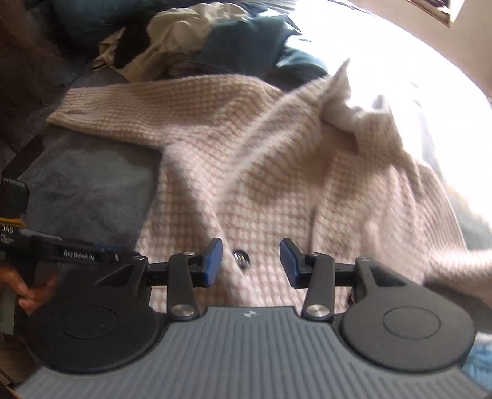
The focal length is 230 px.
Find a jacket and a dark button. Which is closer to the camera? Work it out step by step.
Jacket: at (261, 172), depth ≈ 30.0 cm
Dark button: at (241, 259), depth ≈ 25.6 cm
Depths: 25.6 < 30.0
Answer: dark button
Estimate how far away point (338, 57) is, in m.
0.461
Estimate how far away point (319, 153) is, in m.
0.314
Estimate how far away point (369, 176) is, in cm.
31.7
